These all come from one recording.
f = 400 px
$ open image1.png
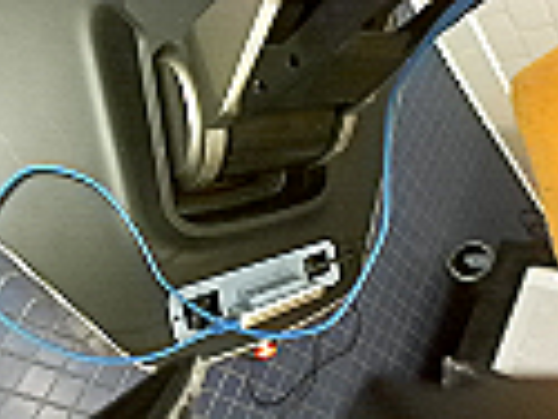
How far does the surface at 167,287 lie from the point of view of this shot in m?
0.37 meters

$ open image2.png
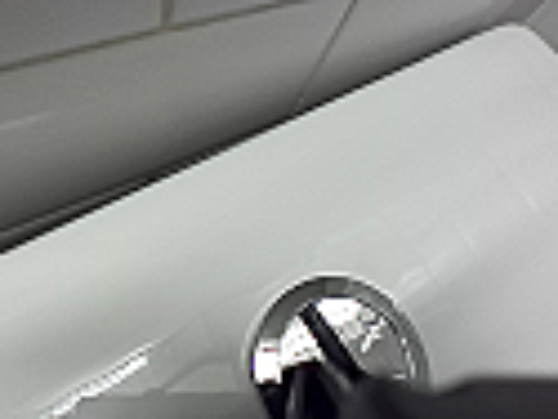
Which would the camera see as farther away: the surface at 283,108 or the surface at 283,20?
The surface at 283,108

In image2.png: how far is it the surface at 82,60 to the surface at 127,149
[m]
0.05 meters

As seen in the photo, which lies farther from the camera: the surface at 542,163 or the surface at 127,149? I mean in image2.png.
The surface at 542,163

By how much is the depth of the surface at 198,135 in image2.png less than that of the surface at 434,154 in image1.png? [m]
1.07 meters

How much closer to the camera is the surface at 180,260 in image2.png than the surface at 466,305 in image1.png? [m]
1.26 meters

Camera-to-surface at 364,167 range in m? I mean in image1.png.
0.54 meters

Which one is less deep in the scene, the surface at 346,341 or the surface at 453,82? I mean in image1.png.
The surface at 346,341

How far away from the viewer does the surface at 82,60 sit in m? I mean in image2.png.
0.12 meters

